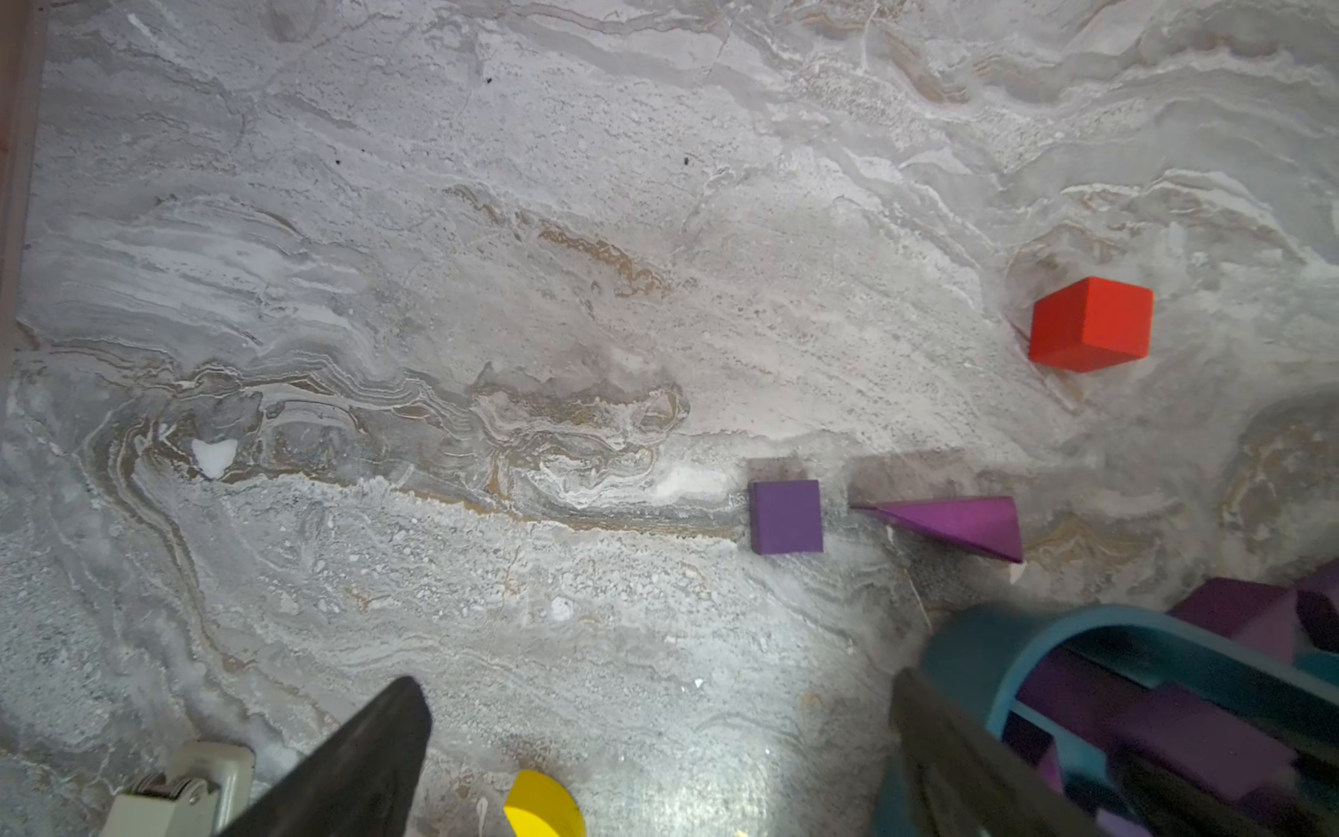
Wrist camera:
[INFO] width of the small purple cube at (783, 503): 3 cm
